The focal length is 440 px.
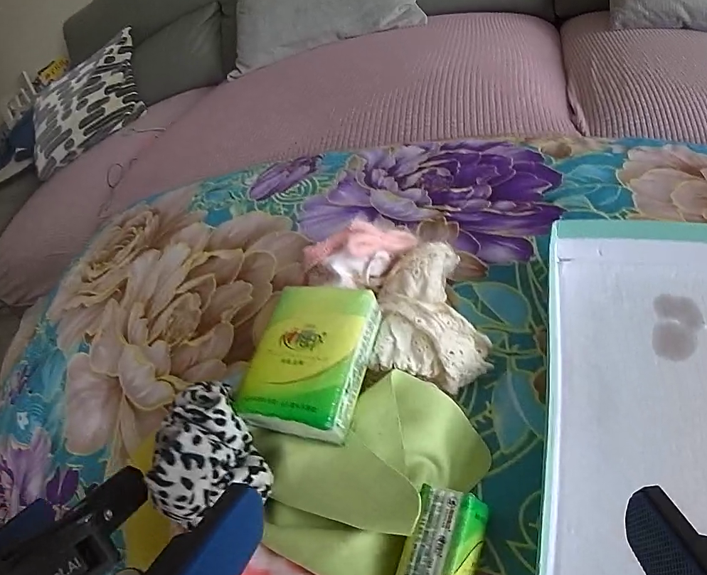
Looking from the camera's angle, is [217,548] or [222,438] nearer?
[217,548]

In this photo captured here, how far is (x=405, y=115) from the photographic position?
44.6cm

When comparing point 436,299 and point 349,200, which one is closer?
point 436,299

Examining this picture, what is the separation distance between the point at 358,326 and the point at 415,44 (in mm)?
577

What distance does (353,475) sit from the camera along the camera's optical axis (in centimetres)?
15.3

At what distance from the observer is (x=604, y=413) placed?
172mm

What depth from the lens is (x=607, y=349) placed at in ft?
0.631

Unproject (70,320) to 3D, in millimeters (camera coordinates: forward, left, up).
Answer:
(406, 312, -20)

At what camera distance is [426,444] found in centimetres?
17.0

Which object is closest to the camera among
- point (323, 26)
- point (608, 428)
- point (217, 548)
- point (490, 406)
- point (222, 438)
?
point (217, 548)

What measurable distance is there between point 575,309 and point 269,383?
162mm

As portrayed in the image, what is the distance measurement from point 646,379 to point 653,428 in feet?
0.087

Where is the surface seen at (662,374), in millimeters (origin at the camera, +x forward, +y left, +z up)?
(171, -149, -38)

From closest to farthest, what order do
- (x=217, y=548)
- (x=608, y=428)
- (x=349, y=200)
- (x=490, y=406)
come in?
(x=217, y=548), (x=608, y=428), (x=490, y=406), (x=349, y=200)

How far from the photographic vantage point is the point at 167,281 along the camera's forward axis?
14.78 inches

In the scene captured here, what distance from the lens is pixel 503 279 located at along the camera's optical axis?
24.9 cm

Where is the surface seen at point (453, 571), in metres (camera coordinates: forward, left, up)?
(0.122, -0.031, -0.095)

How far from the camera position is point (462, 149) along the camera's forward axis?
357 mm

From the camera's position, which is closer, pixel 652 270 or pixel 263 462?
pixel 263 462

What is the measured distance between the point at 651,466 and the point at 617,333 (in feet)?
0.242

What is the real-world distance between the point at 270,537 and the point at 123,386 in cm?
22.2

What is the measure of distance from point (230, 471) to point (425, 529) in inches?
2.82

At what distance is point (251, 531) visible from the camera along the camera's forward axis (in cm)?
9.5
